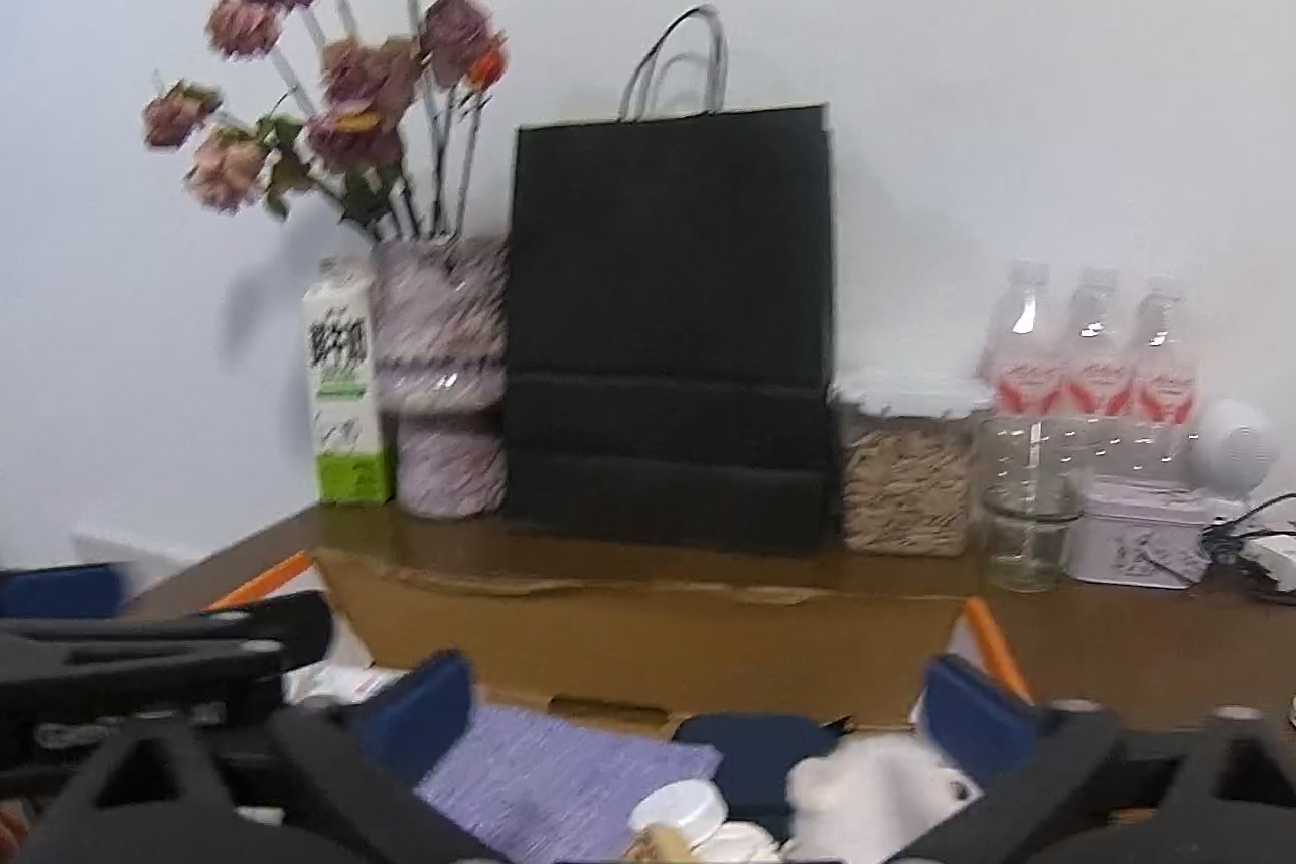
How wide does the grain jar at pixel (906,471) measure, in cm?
about 9.4 centimeters
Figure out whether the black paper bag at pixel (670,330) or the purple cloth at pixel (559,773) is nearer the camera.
the purple cloth
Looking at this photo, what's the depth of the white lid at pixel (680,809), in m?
about 0.214 meters
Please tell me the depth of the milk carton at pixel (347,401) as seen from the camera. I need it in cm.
about 63.3 centimeters
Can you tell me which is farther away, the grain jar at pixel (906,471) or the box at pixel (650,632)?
the grain jar
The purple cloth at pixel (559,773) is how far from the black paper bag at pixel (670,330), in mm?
about 366 millimeters
